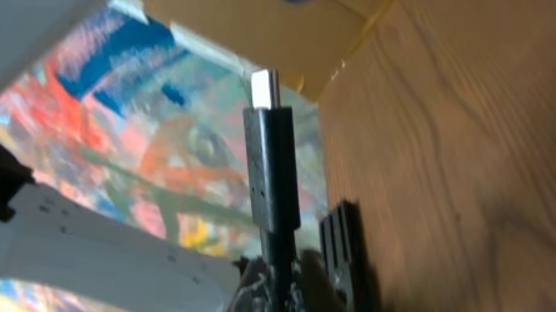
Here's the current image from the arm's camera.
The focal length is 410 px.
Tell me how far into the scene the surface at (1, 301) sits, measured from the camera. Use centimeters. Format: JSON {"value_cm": 131.2}
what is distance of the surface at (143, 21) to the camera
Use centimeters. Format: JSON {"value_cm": 76.1}
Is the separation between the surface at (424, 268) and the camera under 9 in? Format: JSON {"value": false}
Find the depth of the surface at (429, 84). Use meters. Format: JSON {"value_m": 0.525}
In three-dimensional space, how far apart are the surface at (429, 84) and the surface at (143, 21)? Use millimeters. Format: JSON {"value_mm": 538}
